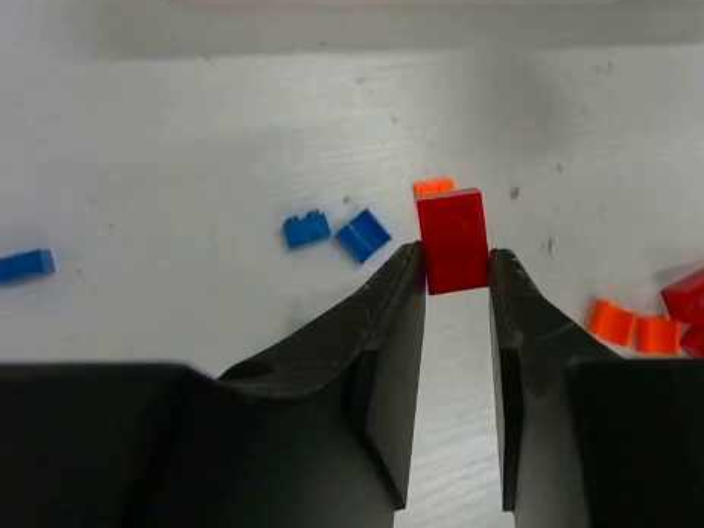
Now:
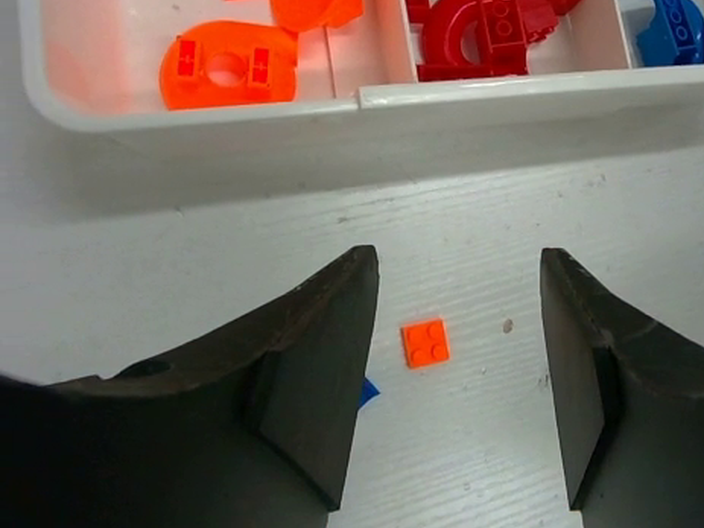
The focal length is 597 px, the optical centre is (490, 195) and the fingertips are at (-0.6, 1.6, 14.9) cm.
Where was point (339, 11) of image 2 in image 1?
out of view
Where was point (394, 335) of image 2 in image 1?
[407, 190]
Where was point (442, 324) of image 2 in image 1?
[452, 185]
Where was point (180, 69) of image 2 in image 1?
out of view
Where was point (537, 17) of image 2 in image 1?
out of view
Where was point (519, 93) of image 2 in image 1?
out of view
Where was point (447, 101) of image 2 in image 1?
out of view
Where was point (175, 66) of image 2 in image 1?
out of view
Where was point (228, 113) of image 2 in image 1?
out of view
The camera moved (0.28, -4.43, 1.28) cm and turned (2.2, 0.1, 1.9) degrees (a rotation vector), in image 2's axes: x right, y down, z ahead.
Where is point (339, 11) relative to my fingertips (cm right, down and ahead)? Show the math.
Same point in image 1: out of view, so can't triangulate
Depth ≈ 21.9 cm
Right of the camera = (x − centre x) × depth / focal length = (339 − 490) × 21.9 / 597 = -5.5 cm
Down from the camera = (y − centre y) × depth / focal length = (11 − 195) × 21.9 / 597 = -6.7 cm
From the fingertips = (right, down, depth) − fingertips = (-5.5, -6.7, 21.9) − (-0.6, 1.6, 14.9) = (-4.9, -8.3, 7.0) cm
If I closed now, would that point be between the fingertips? no
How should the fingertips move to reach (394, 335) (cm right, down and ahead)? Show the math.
Same point in image 1: (407, 190)
Lens distortion: small
Without the rotation = (407, 190) rotated by (-2.2, -0.1, -1.9) degrees = (406, 216)
Parallax in y = 216 − 335 = -119 px
Pixels from centre = 216 − 195 = 21 px
Depth = (focal length × move down − pixels from centre × move ahead) / parallax = (597 × (-4.43) − 21 × 1.28) / (-119) = (-2644.71 − 26.88) / (-119) = -2671.59 / (-119) = 22.5 cm
Right of the camera = (x − centre x) × depth / focal length = (394 − 490) × 22.5 / 597 = -3.6 cm
Down from the camera = (y − centre y) × depth / focal length = (335 − 195) × 22.5 / 597 = 5.3 cm
From the fingertips = (right, down, depth) − fingertips = (-3.6, 5.3, 22.5) − (-0.6, 1.6, 14.9) = (-3.0, 3.7, 7.6) cm
If I closed now, would that point be between the fingertips? no
